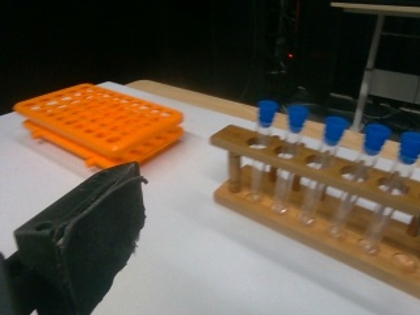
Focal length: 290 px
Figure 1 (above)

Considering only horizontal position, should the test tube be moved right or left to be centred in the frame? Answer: left
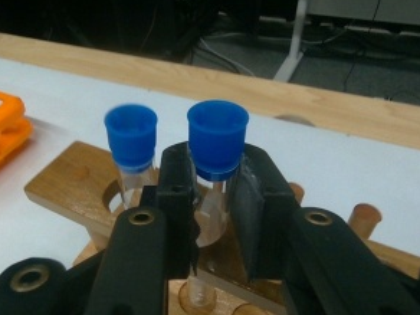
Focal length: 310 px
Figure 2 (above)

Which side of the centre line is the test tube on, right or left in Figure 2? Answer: left
